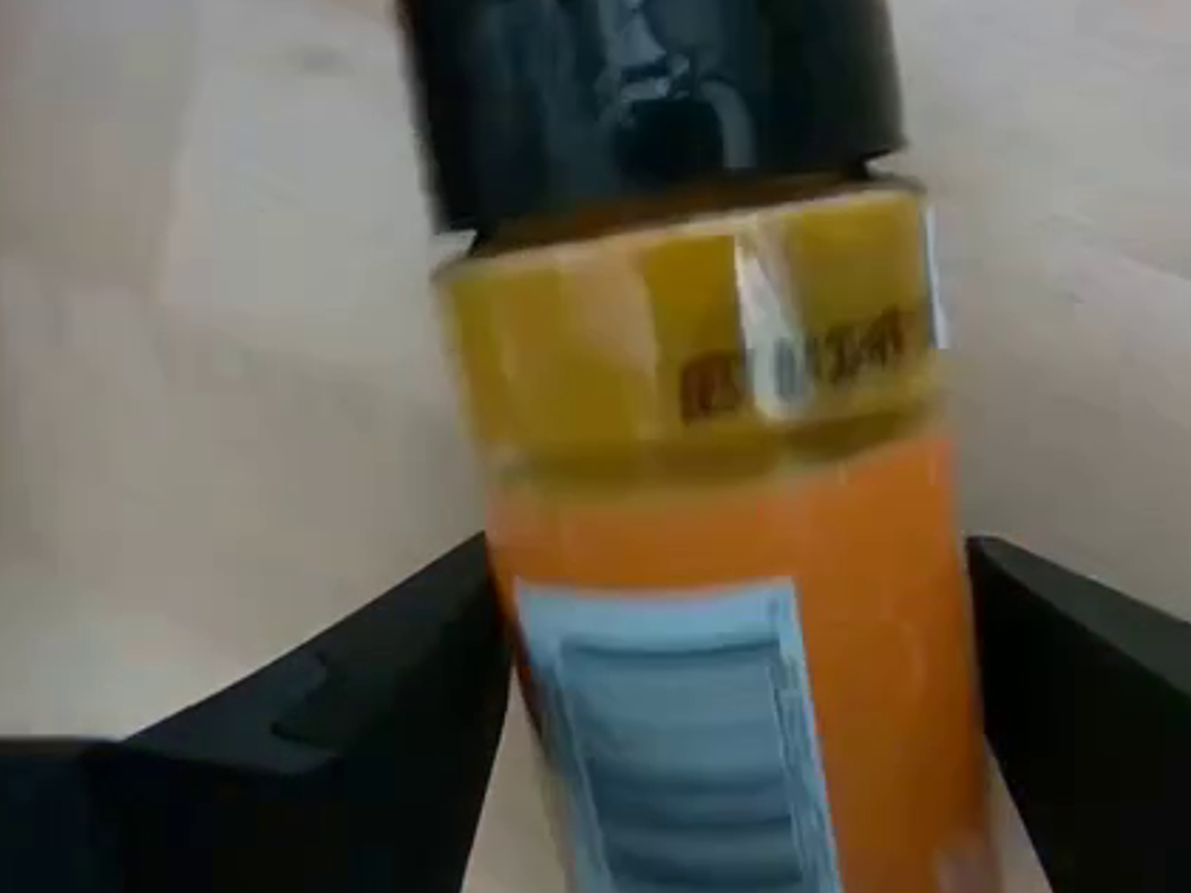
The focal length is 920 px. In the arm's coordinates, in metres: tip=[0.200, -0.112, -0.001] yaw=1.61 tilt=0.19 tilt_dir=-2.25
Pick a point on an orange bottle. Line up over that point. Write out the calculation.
Orange bottle: at (687, 296)
Spot straight below the gripper: (713, 572)
Error right in the image ~ -0.001 m
Error up in the image ~ 0.036 m
Image right, in the arm's axes = (cos(yaw), sin(yaw)) = (cos(1.61), sin(1.61)) = (-0.039, 0.999)
Image up, in the arm's axes = (-sin(yaw), cos(yaw)) = (-0.999, -0.039)
Move = error right * image right + error up * image up = -0.001 * (-0.039, 0.999) + 0.036 * (-0.999, -0.039) = (-0.036, -0.002) m
New position = tip + move = (0.200, -0.112) + (-0.036, -0.002) = (0.164, -0.114) m
Distance to move = sqrt((-0.036)**2 + (-0.002)**2) = 0.036 m
Already lined up (within 0.02 m)? 0.036 >= 0.02, so no
